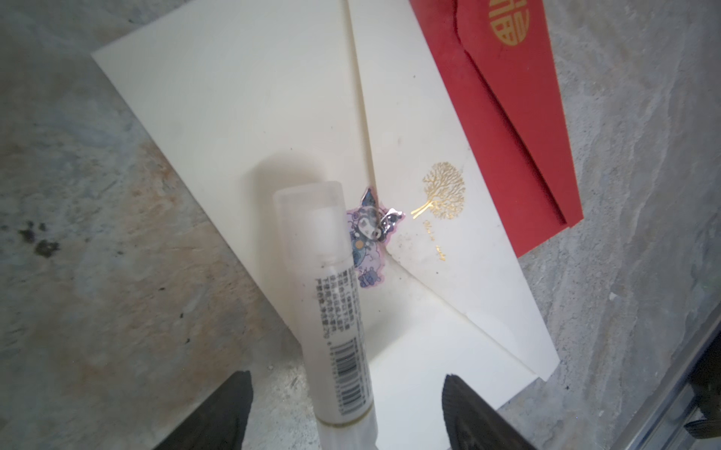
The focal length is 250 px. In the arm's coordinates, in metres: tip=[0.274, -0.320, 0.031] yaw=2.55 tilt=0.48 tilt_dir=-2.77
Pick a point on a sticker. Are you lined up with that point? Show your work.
Sticker: at (368, 229)
Where the gripper would land: (345, 385)
Gap right in the image ≈ 0.016 m
Gap up in the image ≈ 0.053 m
Image right, in the arm's axes = (cos(yaw), sin(yaw)) = (cos(2.55), sin(2.55)) = (-0.830, 0.558)
Image up, in the arm's axes = (-sin(yaw), cos(yaw)) = (-0.558, -0.830)
Move = gap right × image right + gap up × image up = 0.016 × (-0.830, 0.558) + 0.053 × (-0.558, -0.830) = (-0.043, -0.035) m
New position = tip + move = (0.274, -0.320) + (-0.043, -0.035) = (0.231, -0.355) m
Length of the move = √((-0.043)² + (-0.035)²) = 0.055 m
Lined up (within 0.02 m)? 0.055 ≥ 0.02, so no
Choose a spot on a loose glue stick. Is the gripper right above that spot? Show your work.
Loose glue stick: at (335, 312)
Where the gripper would land: (345, 385)
Gap right in the image ≈ -0.004 m
Gap up in the image ≈ 0.027 m
Image right, in the arm's axes = (cos(yaw), sin(yaw)) = (cos(2.55), sin(2.55)) = (-0.830, 0.558)
Image up, in the arm's axes = (-sin(yaw), cos(yaw)) = (-0.558, -0.830)
Move = gap right × image right + gap up × image up = -0.004 × (-0.830, 0.558) + 0.027 × (-0.558, -0.830) = (-0.012, -0.025) m
New position = tip + move = (0.274, -0.320) + (-0.012, -0.025) = (0.262, -0.345) m
Length of the move = √((-0.012)² + (-0.025)²) = 0.028 m
Lined up (within 0.02 m)? 0.028 ≥ 0.02, so no
